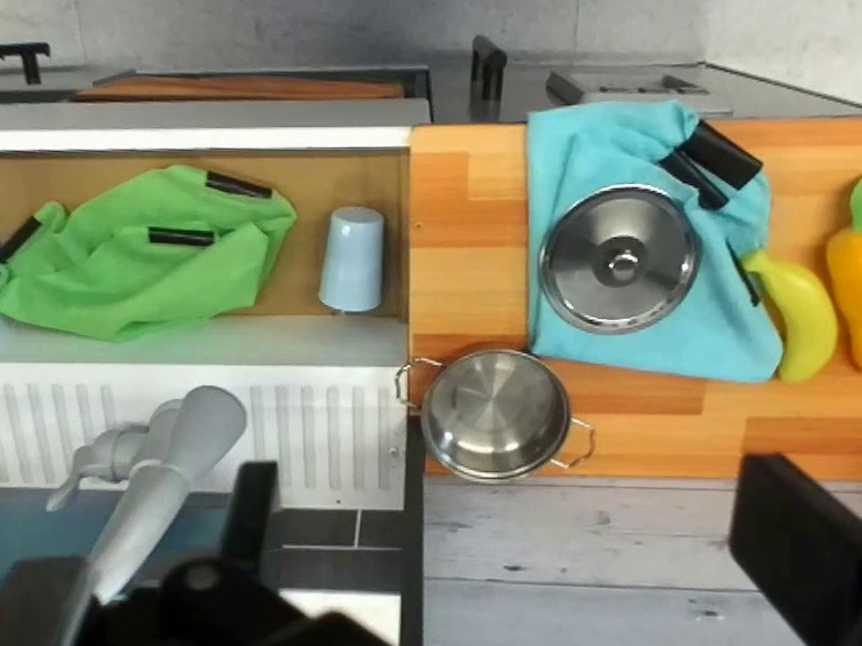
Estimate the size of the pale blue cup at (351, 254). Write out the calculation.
Physical size ≈ 7.6 cm
Edges: (349, 311), (353, 207)
Size in the image = √((353 - 349)² + (311 - 207)²) = 104 px
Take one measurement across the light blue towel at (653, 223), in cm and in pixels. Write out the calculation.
Physical size ≈ 17.0 cm
Edges: (653, 104), (655, 370)
Size in the image = √((655 - 653)² + (370 - 104)²) = 266 px
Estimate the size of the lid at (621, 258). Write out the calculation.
Physical size ≈ 9.6 cm
Edges: (555, 309), (682, 213)
Size in the image = √((682 - 555)² + (309 - 213)²) = 159 px
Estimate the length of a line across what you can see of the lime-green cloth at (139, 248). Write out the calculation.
Physical size ≈ 11.1 cm
Edges: (123, 183), (161, 329)
Size in the image = √((161 - 123)² + (329 - 183)²) = 151 px
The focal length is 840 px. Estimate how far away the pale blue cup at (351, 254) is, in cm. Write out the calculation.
Depth = focal length × physical size / size in the image = 840 × 7.6 / 104 = 61.4 cm
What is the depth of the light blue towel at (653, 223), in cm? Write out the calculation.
Depth = focal length × physical size / size in the image = 840 × 17.0 / 266 = 53.7 cm
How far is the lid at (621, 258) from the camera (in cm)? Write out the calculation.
Depth = focal length × physical size / size in the image = 840 × 9.6 / 159 = 50.7 cm
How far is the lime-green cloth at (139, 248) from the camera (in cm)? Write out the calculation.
Depth = focal length × physical size / size in the image = 840 × 11.1 / 151 = 61.7 cm
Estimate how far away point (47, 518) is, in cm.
63.7
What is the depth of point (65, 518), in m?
0.64
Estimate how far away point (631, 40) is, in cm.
101.0
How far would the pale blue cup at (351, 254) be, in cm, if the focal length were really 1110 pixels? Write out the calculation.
Depth = focal length × physical size / size in the image = 1110 × 7.6 / 104 = 81.1 cm
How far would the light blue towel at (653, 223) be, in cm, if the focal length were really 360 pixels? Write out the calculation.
Depth = focal length × physical size / size in the image = 360 × 17.0 / 266 = 23.0 cm
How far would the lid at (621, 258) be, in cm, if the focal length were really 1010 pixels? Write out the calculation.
Depth = focal length × physical size / size in the image = 1010 × 9.6 / 159 = 61.0 cm
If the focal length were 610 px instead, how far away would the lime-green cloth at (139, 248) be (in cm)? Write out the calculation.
Depth = focal length × physical size / size in the image = 610 × 11.1 / 151 = 44.8 cm
